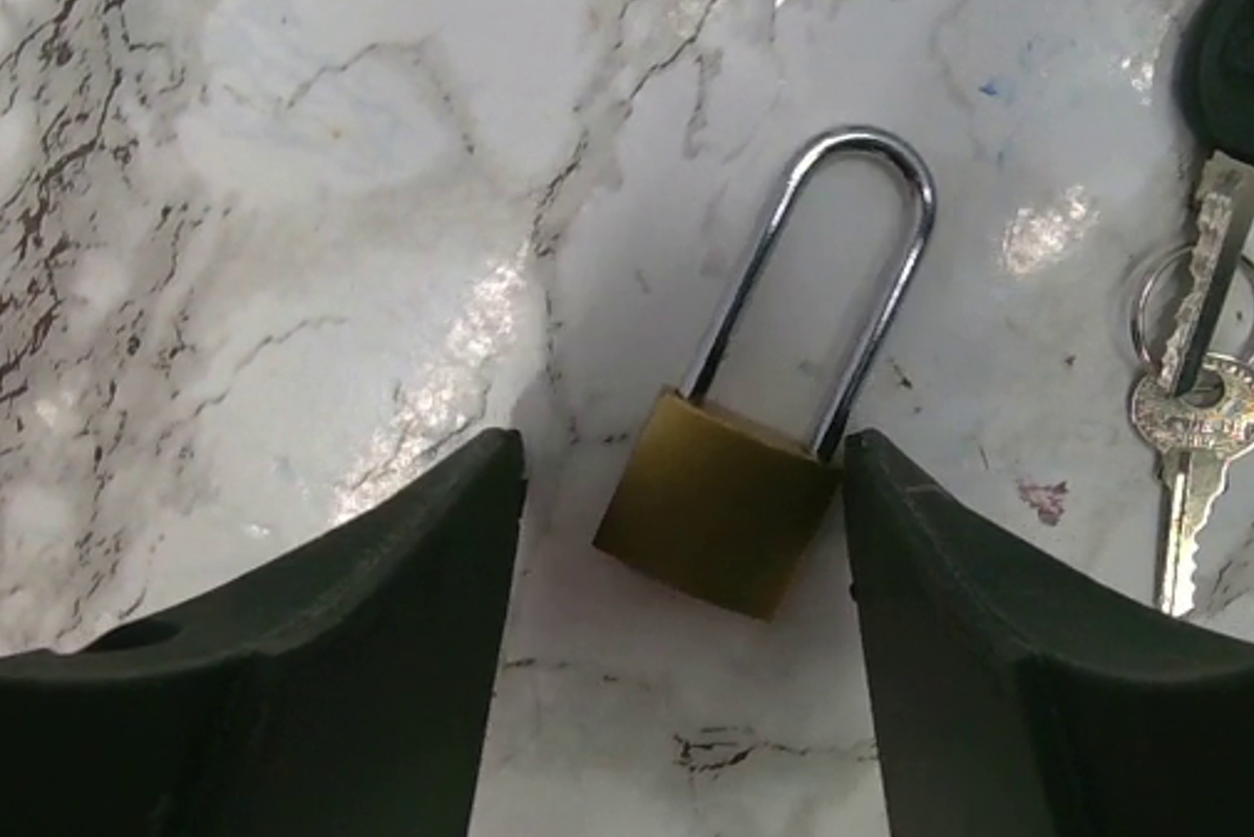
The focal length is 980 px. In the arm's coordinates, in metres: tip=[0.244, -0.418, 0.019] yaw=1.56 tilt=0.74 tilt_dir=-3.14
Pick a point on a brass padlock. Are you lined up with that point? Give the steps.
Brass padlock: at (718, 507)
Where the gripper would land if it went straight down: (680, 454)
Error right in the image ≈ 0.006 m
Error up in the image ≈ -0.007 m
Image right, in the arm's axes = (cos(yaw), sin(yaw)) = (cos(1.56), sin(1.56)) = (0.011, 1.000)
Image up, in the arm's axes = (-sin(yaw), cos(yaw)) = (-1.000, 0.011)
Move = error right × image right + error up × image up = 0.006 × (0.011, 1.000) + (-0.007) × (-1.000, 0.011) = (0.007, 0.006) m
New position = tip + move = (0.244, -0.418) + (0.007, 0.006) = (0.251, -0.412) m
Distance to move = √(0.007² + 0.006²) = 0.009 m
Lined up (within 0.02 m)? 0.009 < 0.02, so yes
